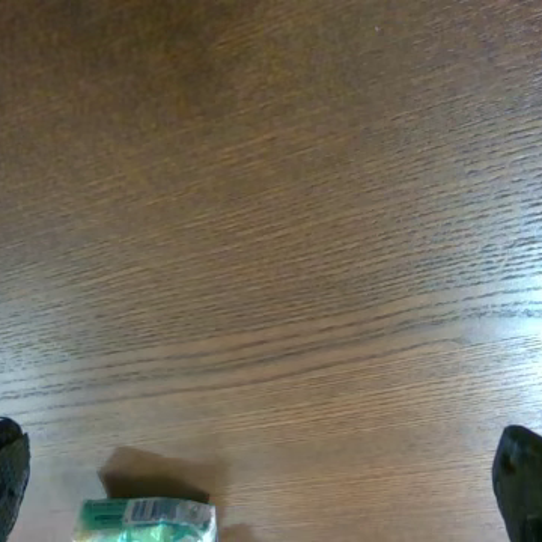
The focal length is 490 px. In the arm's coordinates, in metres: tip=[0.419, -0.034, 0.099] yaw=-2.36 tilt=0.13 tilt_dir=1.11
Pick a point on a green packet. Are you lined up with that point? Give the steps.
Green packet: pixel (118, 520)
Spot straight below the gripper: (293, 238)
Offset right in the picture ≈ -0.086 m
Offset up in the picture ≈ -0.159 m
Picture right, in the arm's axes = (cos(yaw), sin(yaw)) = (cos(-2.36), sin(-2.36)) = (-0.710, -0.704)
Picture up, in the arm's axes = (-sin(yaw), cos(yaw)) = (0.704, -0.710)
Move = offset right * picture right + offset up * picture up = -0.086 * (-0.710, -0.704) + (-0.159) * (0.704, -0.710) = (-0.051, 0.173) m
Goal = tip + move = (0.419, -0.034) + (-0.051, 0.173) = (0.368, 0.139) m
Length of the move = sqrt((-0.051)^2 + 0.173^2) = 0.180 m
Lined up (within 0.02 m)? 0.180 >= 0.02, so no
